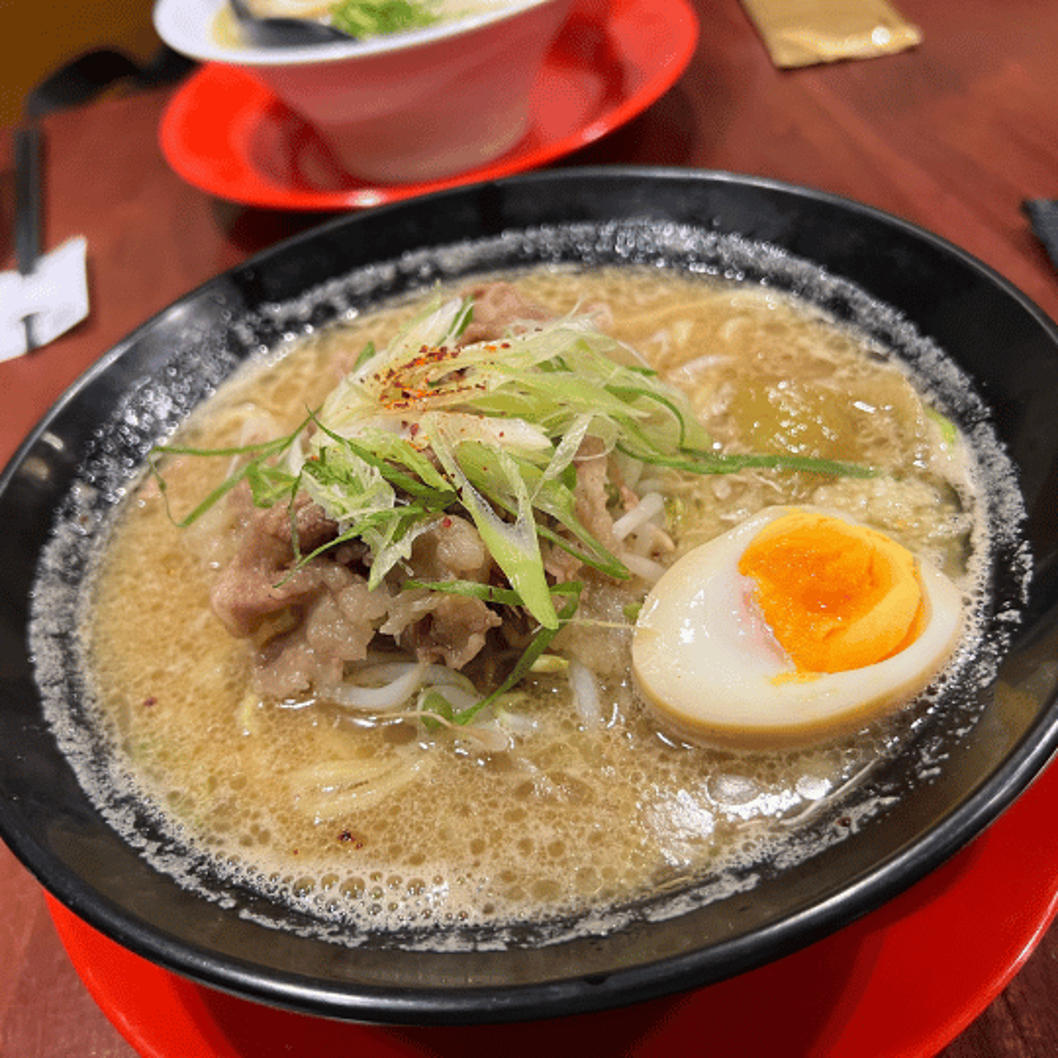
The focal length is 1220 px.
Q1. The orange egg yolk — how wide is it in reality in centimeters? A rough figure will do.
A1. 3 centimetres.

Q2. What does the halved soft-boiled egg measure across in centimeters? A rough figure will do.
A2. 4 centimetres.

Q3. how far the orange egg yolk @ (833, 590) from the halved soft-boiled egg @ (794, 629)
[centimeters] A rough figure will do.
A3. 1 centimetre.

Q4. how long the halved soft-boiled egg in real life
[centimeters] A rough figure will do.
A4. 5 centimetres.

